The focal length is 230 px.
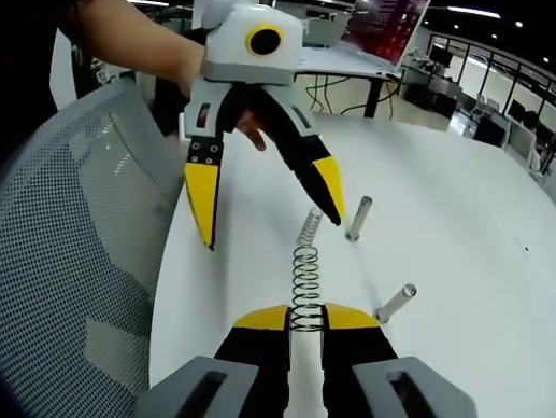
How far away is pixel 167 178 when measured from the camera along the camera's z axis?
290 millimetres

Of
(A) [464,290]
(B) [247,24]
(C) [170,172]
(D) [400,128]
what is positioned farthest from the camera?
(D) [400,128]

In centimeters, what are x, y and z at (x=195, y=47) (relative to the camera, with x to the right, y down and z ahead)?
(-9.5, -17.3, 19.2)

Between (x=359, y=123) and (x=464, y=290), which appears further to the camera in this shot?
(x=359, y=123)

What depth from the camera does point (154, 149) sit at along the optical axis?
0.273 m

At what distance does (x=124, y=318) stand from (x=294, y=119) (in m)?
0.237

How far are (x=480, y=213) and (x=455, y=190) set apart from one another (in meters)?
0.071

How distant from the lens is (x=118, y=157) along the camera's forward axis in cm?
21.1

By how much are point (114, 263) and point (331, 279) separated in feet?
0.718

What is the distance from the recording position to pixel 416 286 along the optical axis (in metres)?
0.203

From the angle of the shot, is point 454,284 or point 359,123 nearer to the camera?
point 454,284

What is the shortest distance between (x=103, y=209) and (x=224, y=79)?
170 mm

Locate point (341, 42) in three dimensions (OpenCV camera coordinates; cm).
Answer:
(18.8, -52.9, 56.5)

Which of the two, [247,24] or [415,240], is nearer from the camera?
[247,24]

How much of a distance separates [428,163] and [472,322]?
0.354 meters

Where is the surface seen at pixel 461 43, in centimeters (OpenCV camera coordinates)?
(447.0, -420.7, 311.7)

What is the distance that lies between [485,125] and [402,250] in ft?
15.866

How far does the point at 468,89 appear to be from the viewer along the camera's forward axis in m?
3.526

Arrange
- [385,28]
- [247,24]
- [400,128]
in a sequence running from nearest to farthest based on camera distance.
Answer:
[247,24] → [385,28] → [400,128]

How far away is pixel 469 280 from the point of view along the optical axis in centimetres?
20.2

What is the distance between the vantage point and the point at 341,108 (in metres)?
2.872

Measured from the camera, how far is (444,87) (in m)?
3.535

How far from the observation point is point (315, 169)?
0.524ft
